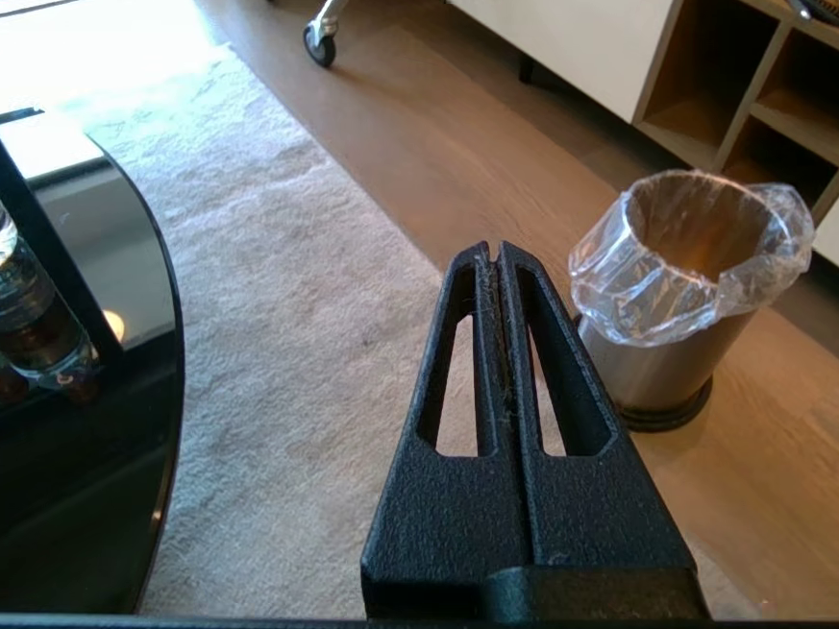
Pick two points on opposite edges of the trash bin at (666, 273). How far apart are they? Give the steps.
Actual span ≈ 21.3 cm
Edges: (598, 222), (741, 330)
Apparent span = √((741 - 598)² + (330 - 222)²) = 179 px
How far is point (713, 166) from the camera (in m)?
1.084
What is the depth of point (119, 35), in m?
1.520
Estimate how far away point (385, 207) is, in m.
1.178
